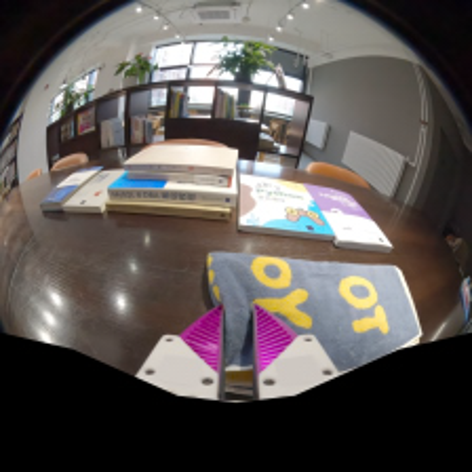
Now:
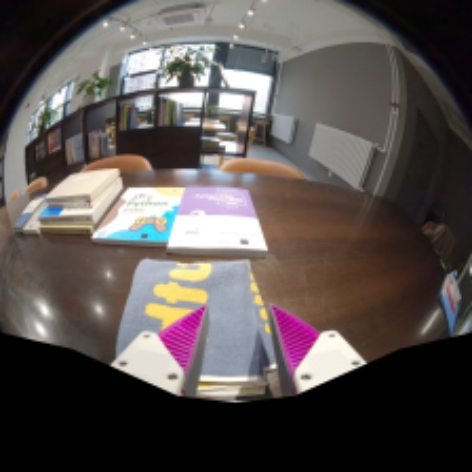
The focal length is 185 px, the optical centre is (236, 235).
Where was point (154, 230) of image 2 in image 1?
[315, 223]
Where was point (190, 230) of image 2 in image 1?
[343, 226]
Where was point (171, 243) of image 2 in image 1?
[339, 237]
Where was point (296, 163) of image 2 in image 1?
hidden
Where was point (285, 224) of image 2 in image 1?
[385, 228]
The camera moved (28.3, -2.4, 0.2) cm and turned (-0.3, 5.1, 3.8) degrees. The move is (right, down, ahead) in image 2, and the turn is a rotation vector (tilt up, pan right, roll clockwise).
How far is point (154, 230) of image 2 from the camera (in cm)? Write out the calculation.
Match in image 1: (315, 223)
Lens distortion: too large to triangulate
Depth ≈ 34.5 cm
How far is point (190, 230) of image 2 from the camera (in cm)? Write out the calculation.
Match in image 1: (343, 226)
Lens distortion: too large to triangulate
Depth ≈ 35.8 cm
